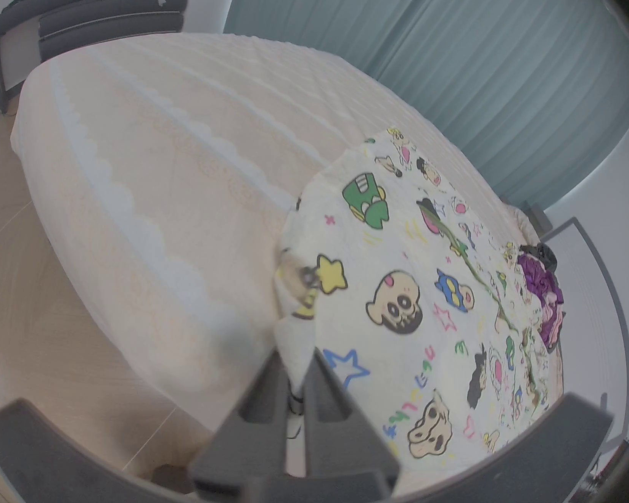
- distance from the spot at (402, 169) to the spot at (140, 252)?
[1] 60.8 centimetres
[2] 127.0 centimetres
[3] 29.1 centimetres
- 3
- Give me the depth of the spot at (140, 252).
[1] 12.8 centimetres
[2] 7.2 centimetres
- 2
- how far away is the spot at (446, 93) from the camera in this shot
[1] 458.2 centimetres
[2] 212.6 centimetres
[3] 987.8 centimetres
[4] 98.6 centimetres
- 4
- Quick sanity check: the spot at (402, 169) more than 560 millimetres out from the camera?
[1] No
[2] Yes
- 1
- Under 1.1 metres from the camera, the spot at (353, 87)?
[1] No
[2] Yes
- 2
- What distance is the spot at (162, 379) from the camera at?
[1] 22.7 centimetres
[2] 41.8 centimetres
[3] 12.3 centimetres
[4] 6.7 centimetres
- 4
